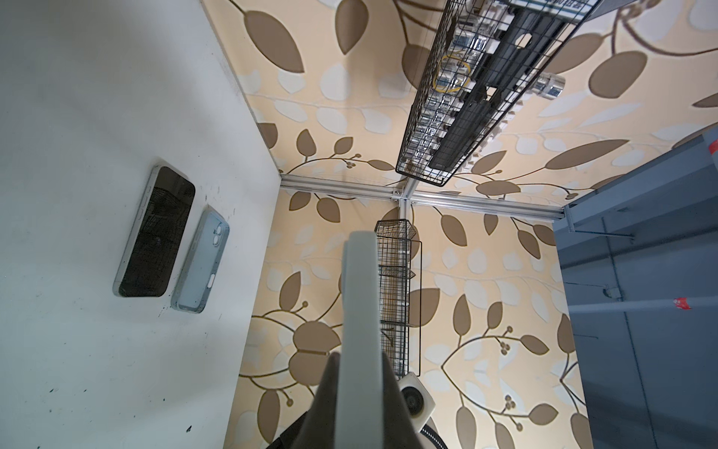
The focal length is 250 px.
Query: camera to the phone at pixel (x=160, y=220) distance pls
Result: 31.2 cm
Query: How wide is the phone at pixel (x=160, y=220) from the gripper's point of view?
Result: 6.4 cm
